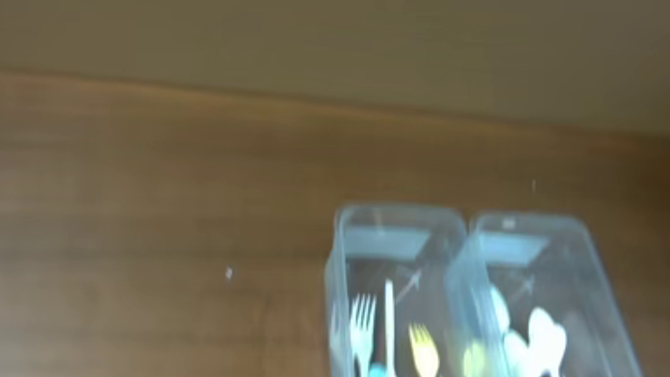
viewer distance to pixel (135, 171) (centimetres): 62.0
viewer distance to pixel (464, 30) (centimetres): 66.4
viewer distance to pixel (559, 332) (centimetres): 60.4
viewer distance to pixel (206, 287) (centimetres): 56.2
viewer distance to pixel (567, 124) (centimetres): 81.8
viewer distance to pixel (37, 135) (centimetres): 61.9
